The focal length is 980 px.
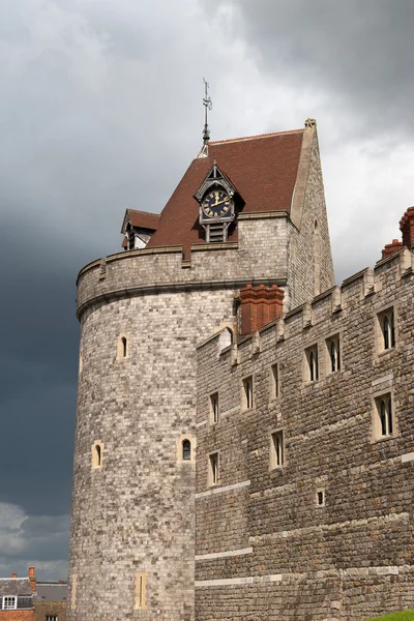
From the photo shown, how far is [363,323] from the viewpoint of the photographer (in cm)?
2717

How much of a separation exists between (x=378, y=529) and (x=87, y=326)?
1870 cm

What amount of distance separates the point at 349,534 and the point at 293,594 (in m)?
3.54

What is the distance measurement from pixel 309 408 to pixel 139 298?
11.4 m

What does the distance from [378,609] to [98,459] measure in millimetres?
15564

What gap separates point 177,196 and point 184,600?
18.6 metres

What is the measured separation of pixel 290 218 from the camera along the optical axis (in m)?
38.7

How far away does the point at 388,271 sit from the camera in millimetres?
26312

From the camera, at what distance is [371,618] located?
24750mm

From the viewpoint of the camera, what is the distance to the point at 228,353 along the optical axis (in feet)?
115

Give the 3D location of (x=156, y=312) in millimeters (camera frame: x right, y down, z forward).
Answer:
(-1949, 60, 38219)

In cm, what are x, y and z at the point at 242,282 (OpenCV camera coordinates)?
(136, -109, 3759)

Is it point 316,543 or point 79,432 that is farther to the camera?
point 79,432

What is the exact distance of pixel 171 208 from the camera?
146ft

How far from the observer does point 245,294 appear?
3650cm

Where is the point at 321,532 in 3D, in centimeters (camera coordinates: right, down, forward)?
(325, 630, 2795)

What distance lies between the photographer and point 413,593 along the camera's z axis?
23.7 m

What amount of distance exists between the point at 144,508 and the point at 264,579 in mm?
6873

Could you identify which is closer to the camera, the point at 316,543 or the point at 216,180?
the point at 316,543

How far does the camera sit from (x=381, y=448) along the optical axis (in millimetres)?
25688

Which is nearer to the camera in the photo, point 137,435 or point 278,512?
point 278,512
